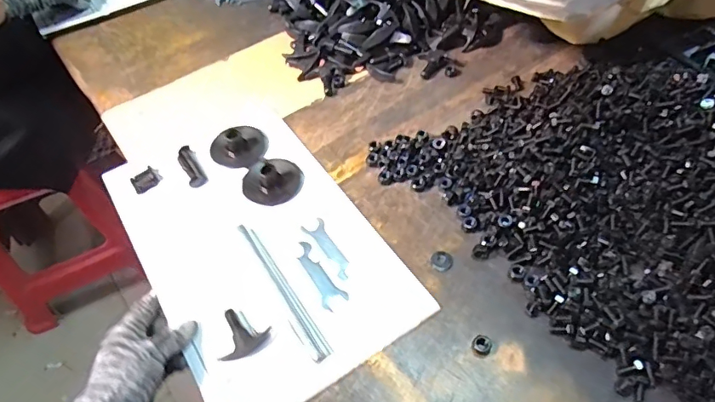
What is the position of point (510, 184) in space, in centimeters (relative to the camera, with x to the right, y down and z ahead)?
(16.6, -1.8, 52.8)

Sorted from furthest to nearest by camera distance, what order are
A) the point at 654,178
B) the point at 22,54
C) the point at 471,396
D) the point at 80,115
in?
the point at 80,115 → the point at 22,54 → the point at 654,178 → the point at 471,396

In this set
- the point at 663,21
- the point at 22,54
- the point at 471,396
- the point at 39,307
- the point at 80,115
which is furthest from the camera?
the point at 39,307

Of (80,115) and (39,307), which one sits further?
(39,307)

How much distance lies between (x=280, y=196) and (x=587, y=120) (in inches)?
13.97

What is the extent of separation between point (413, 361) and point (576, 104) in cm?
34.2

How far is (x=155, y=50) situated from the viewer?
793 mm

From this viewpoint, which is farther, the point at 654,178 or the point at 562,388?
the point at 654,178

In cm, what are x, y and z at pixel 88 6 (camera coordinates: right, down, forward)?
(-47.9, -34.6, 86.4)

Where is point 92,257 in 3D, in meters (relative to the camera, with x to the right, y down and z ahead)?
(-0.642, 0.137, 1.176)

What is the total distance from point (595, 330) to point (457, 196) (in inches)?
7.64

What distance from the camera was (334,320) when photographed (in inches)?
18.48

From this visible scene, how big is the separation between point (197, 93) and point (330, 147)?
0.737ft

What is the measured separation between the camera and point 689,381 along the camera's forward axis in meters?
0.406

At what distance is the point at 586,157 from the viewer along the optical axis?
52.2 cm

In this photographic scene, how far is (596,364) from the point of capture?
0.435 m

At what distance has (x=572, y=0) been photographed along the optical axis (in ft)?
1.641

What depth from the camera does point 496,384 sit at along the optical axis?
429 mm

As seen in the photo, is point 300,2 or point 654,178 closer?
point 654,178

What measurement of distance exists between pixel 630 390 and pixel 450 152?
0.995ft

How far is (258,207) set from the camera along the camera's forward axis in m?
0.551

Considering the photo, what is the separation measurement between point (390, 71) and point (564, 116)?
10.01 inches

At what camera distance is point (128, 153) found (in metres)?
0.619
